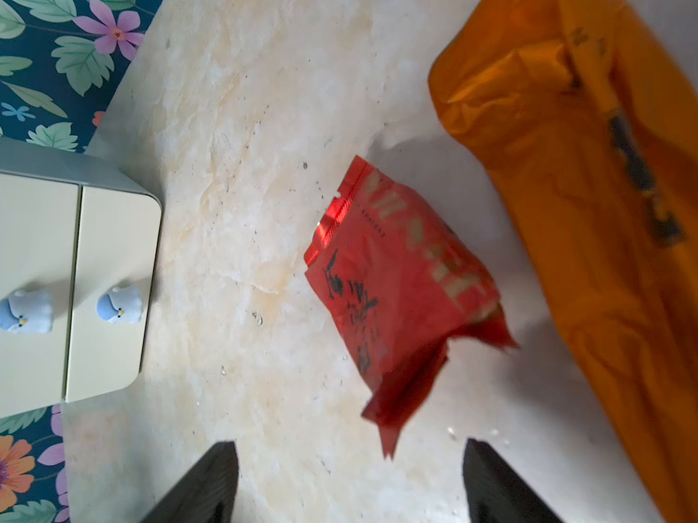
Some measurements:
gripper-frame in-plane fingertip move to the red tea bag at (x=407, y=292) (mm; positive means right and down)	20, -46
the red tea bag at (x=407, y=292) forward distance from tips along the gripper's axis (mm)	15
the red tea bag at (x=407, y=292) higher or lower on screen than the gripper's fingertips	higher
